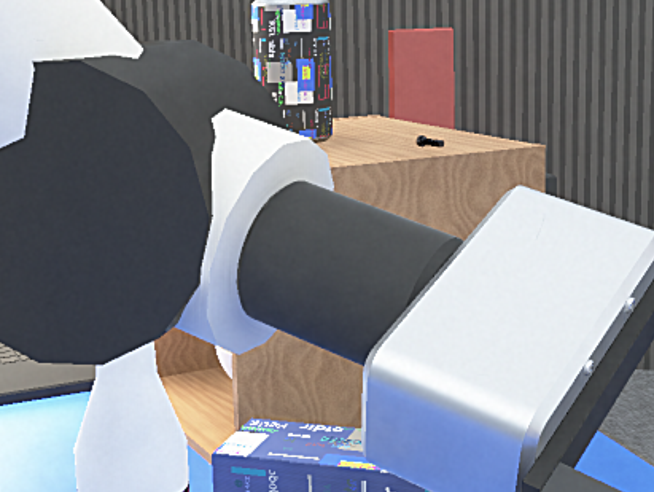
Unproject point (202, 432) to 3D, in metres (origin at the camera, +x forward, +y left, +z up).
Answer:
(1.078, 0.103, -0.155)

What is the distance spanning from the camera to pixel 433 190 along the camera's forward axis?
39.66 inches

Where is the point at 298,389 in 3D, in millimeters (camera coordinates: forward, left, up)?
(983, 22, -109)

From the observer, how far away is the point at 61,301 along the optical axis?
450 millimetres

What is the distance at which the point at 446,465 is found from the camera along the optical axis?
0.395 metres

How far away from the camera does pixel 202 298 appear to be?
0.442 m

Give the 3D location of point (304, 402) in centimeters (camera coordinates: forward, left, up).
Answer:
(98.8, 1.7, -11.9)

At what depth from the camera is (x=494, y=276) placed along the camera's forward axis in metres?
0.419

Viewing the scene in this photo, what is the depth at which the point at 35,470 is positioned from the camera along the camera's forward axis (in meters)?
1.030

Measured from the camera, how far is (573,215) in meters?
0.444

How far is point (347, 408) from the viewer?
100.7cm

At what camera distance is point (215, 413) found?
112.4cm
